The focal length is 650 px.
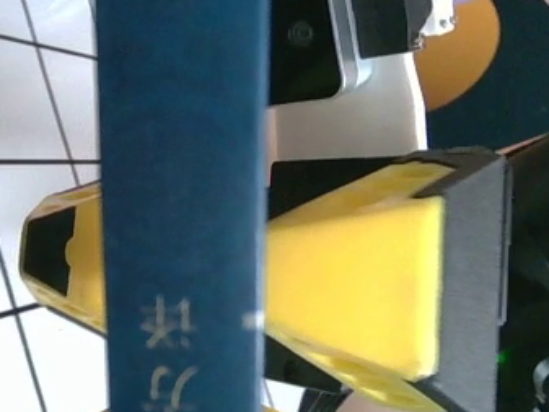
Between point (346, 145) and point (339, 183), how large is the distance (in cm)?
1.5

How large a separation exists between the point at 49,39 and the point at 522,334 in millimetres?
418

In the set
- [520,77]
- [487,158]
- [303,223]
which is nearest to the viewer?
[303,223]

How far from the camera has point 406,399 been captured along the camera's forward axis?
0.144m

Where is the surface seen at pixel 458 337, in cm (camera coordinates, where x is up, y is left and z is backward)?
(-2.6, -3.5, -13.2)

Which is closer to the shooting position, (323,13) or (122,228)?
(122,228)

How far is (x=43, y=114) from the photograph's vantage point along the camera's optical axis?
0.470m

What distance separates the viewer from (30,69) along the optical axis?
1.551 ft

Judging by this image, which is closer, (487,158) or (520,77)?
(487,158)

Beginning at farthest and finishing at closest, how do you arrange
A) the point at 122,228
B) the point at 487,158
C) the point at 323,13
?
1. the point at 323,13
2. the point at 487,158
3. the point at 122,228

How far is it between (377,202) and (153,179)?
85 mm

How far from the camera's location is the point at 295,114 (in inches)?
8.12

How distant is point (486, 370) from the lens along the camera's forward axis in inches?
5.63

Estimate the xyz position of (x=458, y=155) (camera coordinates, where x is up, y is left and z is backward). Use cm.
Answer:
(1.2, -4.3, -16.1)

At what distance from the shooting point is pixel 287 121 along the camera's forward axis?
207 mm

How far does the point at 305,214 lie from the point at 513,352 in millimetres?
163

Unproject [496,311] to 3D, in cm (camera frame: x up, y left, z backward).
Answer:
(-2.3, -4.7, -14.7)

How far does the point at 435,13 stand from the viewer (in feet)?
0.676

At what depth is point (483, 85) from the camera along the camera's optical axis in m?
0.737

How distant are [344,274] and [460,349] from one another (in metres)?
0.031

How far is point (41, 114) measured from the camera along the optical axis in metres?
0.470

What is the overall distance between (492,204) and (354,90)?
0.068m

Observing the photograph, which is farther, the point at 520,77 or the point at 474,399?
the point at 520,77
